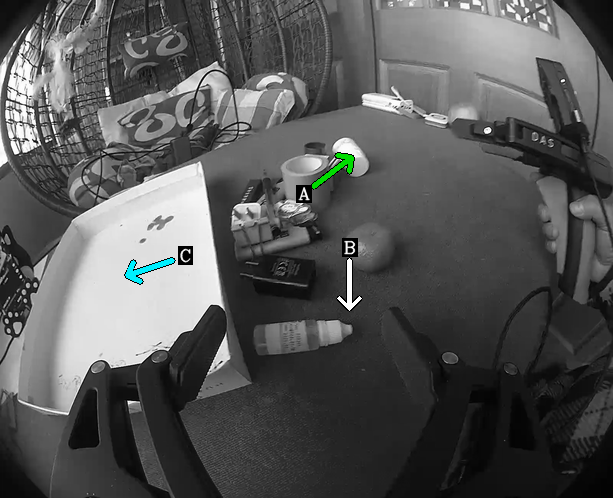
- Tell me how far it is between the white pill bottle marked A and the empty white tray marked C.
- Around 301 mm.
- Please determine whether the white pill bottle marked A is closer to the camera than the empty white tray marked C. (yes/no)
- No.
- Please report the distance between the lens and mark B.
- Around 165 mm.
